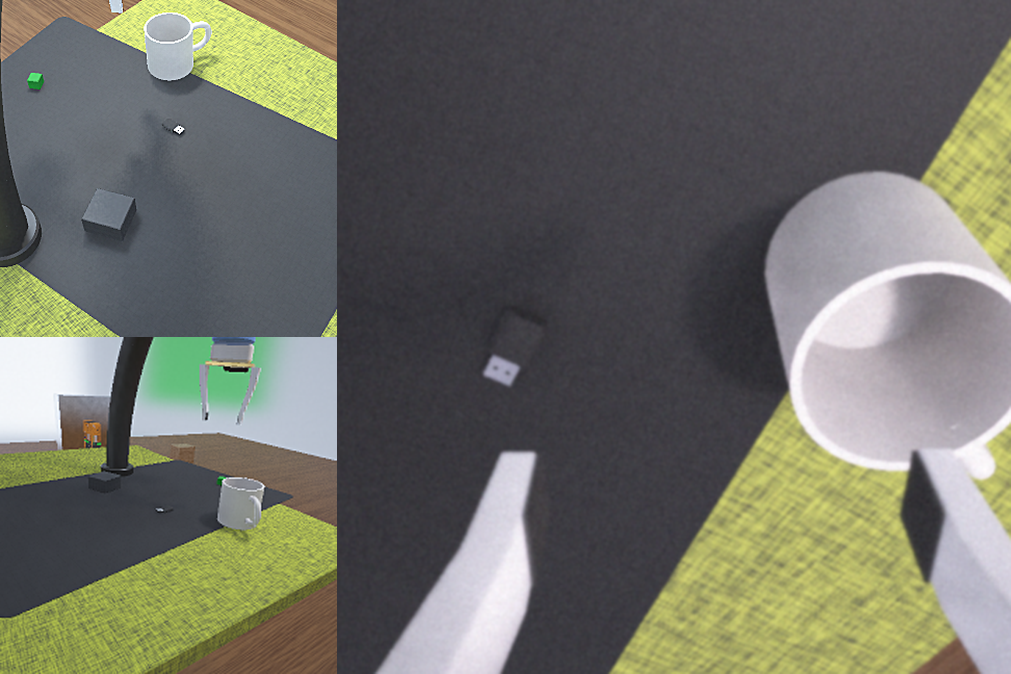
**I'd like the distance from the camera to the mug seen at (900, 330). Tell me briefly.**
Somewhere near 12.4 inches.

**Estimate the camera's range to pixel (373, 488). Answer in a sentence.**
The camera is 14.3 inches from pixel (373, 488).

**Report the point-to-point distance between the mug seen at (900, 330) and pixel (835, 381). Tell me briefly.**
Close to 1.7 inches.

